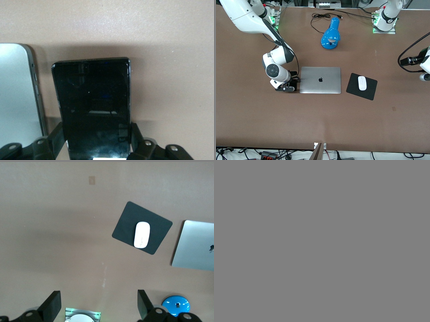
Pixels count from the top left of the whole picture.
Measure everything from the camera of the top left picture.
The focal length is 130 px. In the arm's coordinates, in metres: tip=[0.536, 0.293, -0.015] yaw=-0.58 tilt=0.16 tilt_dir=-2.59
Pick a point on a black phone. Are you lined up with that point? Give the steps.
Black phone: pixel (95, 106)
Where the gripper would land: (99, 127)
Offset right in the image ≈ 0.002 m
Offset up in the image ≈ 0.043 m
Image right, in the arm's axes = (cos(yaw), sin(yaw)) = (cos(-0.58), sin(-0.58)) = (0.836, -0.548)
Image up, in the arm's axes = (-sin(yaw), cos(yaw)) = (0.548, 0.836)
Move = offset right · image right + offset up · image up = 0.002 · (0.836, -0.548) + 0.043 · (0.548, 0.836) = (0.025, 0.035) m
Target = tip + move = (0.536, 0.293) + (0.025, 0.035) = (0.561, 0.328) m
Distance to move = √(0.025² + 0.035²) = 0.043 m
Lined up (within 0.02 m)? 0.043 ≥ 0.02, so no
